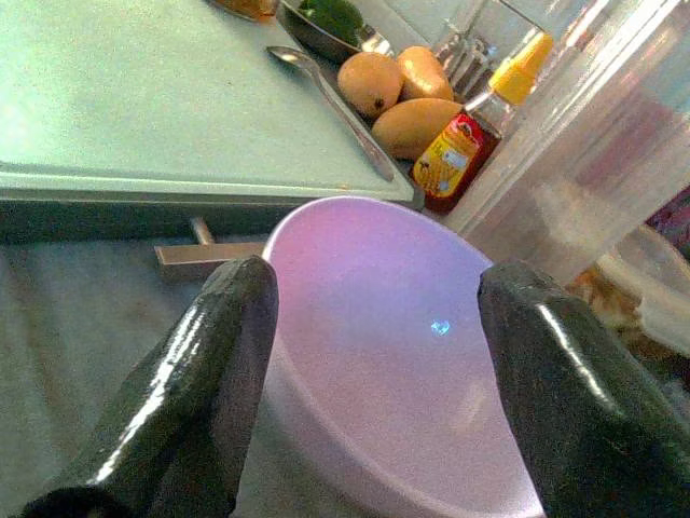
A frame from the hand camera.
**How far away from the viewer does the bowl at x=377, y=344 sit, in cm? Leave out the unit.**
22.2

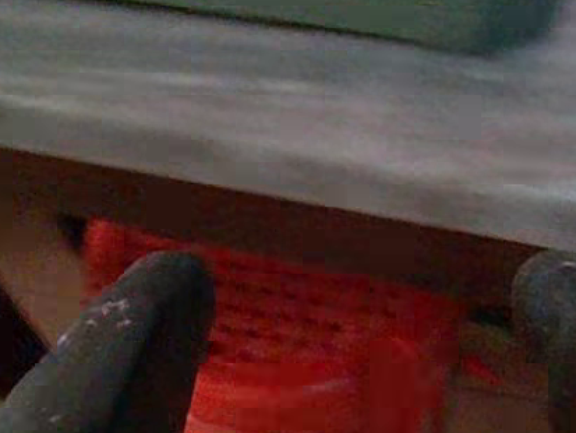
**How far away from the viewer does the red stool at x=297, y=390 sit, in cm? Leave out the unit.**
35.1

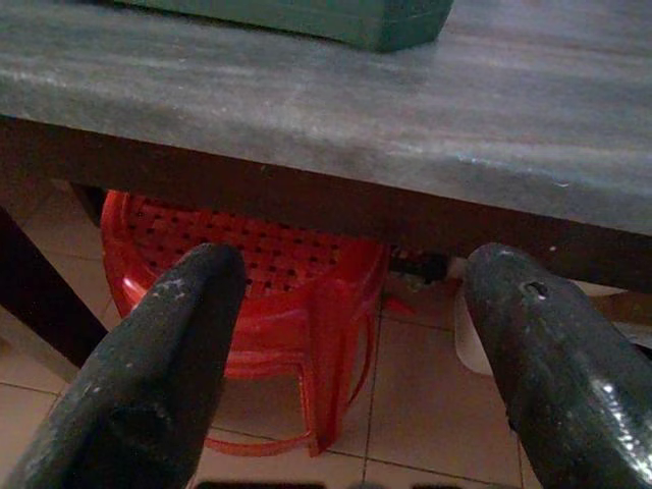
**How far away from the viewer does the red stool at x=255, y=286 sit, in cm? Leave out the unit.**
37.2

